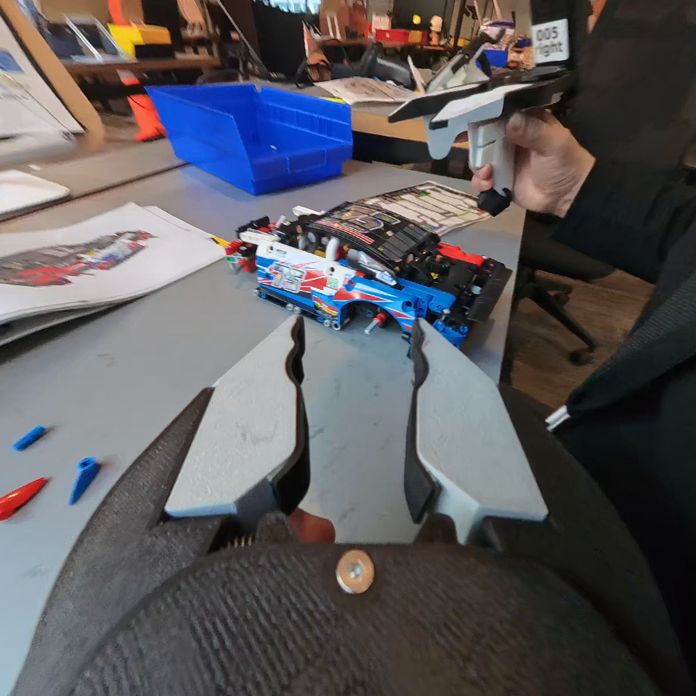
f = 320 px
For this image, determine the depth of the grey counter at (x=153, y=364).
(A) 0.37 meters
(B) 0.11 meters
(C) 0.16 meters
(D) 0.24 meters
Answer: (D) 0.24 meters
distance from camera to the lego race car at (x=366, y=274)?
(A) 0.25 meters
(B) 0.50 meters
Answer: (A) 0.25 meters
Need to know the nearer one: the surface at (x=376, y=380) or the surface at (x=264, y=498).
(A) the surface at (x=264, y=498)
(B) the surface at (x=376, y=380)
Answer: (A) the surface at (x=264, y=498)
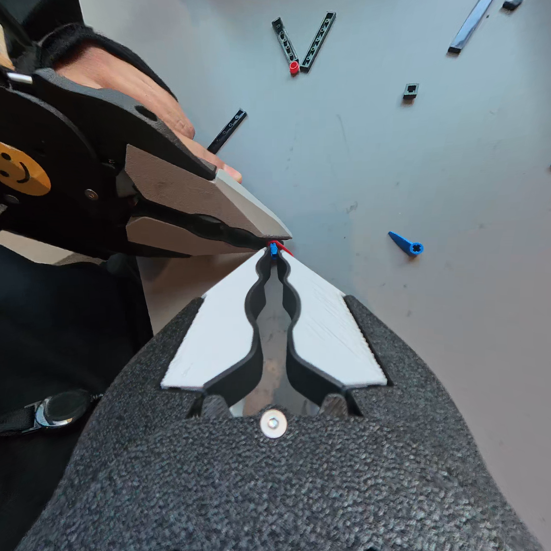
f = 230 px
For this image, determine the depth of the red round stud at (x=294, y=67).
(A) 0.10 meters
(B) 0.33 meters
(C) 0.18 meters
(D) 0.61 meters
Answer: (C) 0.18 meters
distance from camera to the table at (x=387, y=178)?
(A) 0.09 meters
(B) 0.16 meters
(C) 0.28 meters
Answer: (B) 0.16 meters
Need to know the nearer one: the surface at (x=160, y=141) or the surface at (x=314, y=352).
(A) the surface at (x=314, y=352)
(B) the surface at (x=160, y=141)
Answer: (A) the surface at (x=314, y=352)
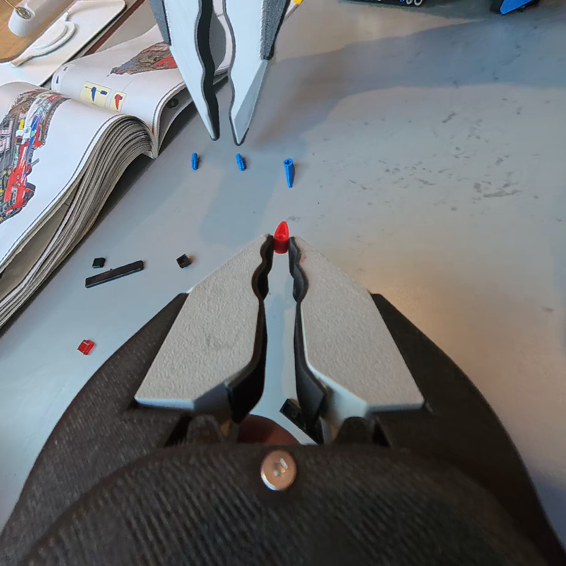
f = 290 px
For this image, determine the depth of the surface at (x=67, y=391).
(A) 0.20 meters
(B) 0.43 meters
(C) 0.94 meters
(D) 0.09 meters
Answer: (A) 0.20 meters
distance from camera to the surface at (x=319, y=134)?
(A) 0.12 meters
(B) 0.24 meters
Answer: (B) 0.24 meters
Need to know the nearer one: the surface at (x=61, y=8) or the surface at (x=434, y=318).
(A) the surface at (x=61, y=8)
(B) the surface at (x=434, y=318)
Answer: (B) the surface at (x=434, y=318)
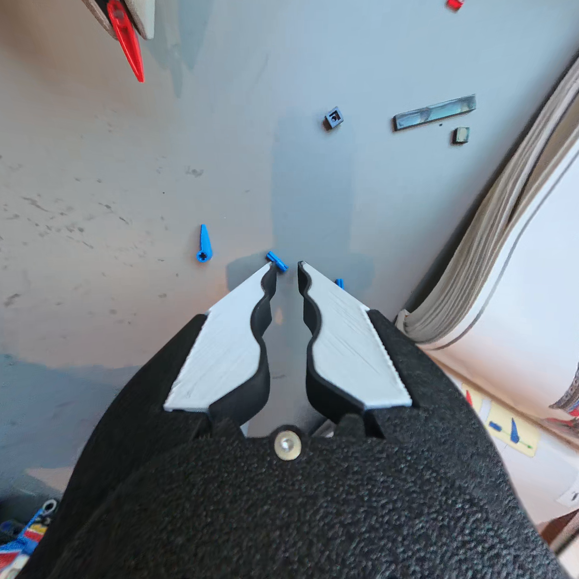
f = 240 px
For this image, determine the depth of the surface at (x=337, y=365).
(A) 0.04 meters
(B) 0.02 meters
(C) 0.14 meters
(D) 0.07 meters
Answer: (D) 0.07 meters
distance from camera to the surface at (x=186, y=347)?
(A) 0.05 meters
(B) 0.03 meters
(C) 0.08 meters
(D) 0.02 meters
Answer: (C) 0.08 meters
Need to know the nearer one: the surface at (x=112, y=354) or the surface at (x=71, y=180).
(A) the surface at (x=112, y=354)
(B) the surface at (x=71, y=180)
Answer: (B) the surface at (x=71, y=180)
